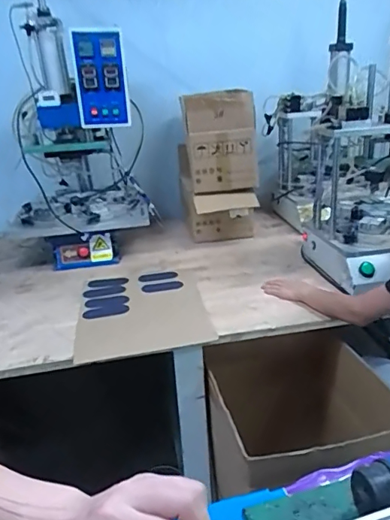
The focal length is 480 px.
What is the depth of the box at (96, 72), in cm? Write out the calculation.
Edges: (94, 28), (106, 128)
Physical size ≈ 31.0 cm
Size in the image = √((106 - 94)² + (128 - 28)²) = 101 px
Distance from the camera = focal length · physical size / size in the image = 480 · 31.0 / 101 = 147.3 cm
